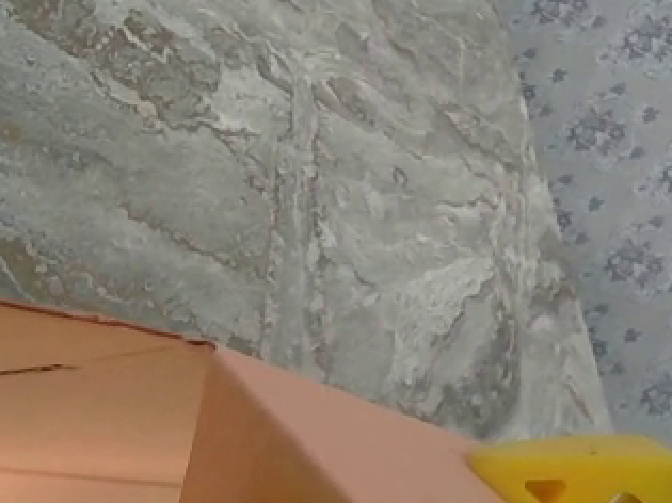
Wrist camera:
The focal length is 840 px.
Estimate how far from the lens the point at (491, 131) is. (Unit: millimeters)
589 millimeters
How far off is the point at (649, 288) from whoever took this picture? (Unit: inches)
26.8 inches
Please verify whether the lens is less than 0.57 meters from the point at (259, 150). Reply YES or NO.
YES
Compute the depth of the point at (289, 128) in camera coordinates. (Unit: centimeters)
39.0 centimeters
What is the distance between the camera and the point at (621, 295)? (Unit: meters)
0.693 meters
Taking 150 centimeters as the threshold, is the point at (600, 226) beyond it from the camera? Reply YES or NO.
NO
